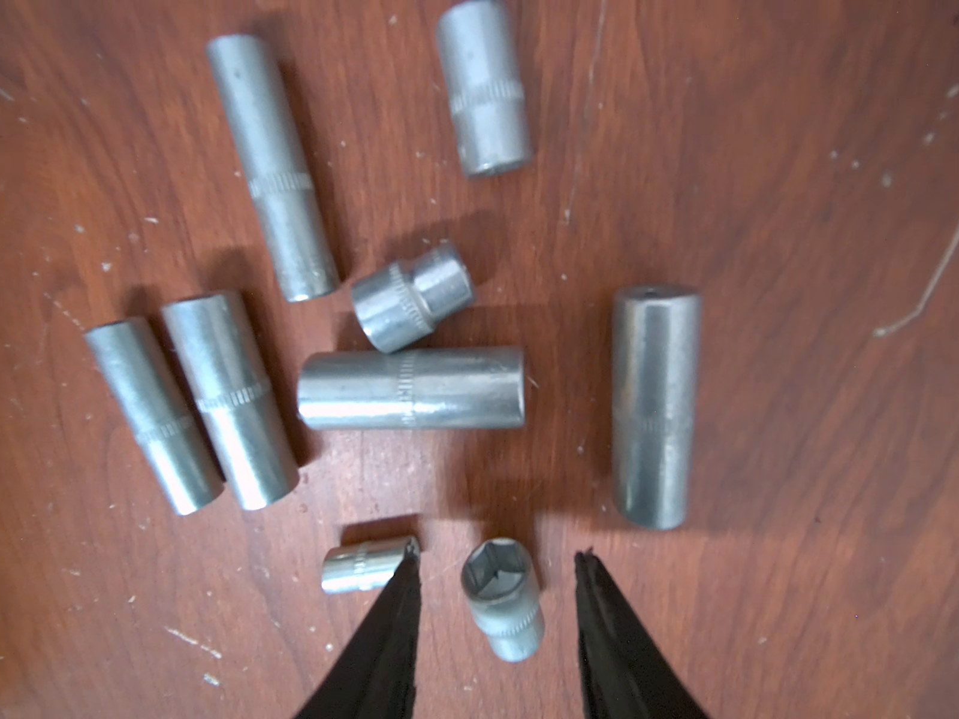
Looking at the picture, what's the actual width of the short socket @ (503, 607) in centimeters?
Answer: around 1.7 cm
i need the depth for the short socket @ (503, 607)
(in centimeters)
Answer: around 9.3 cm
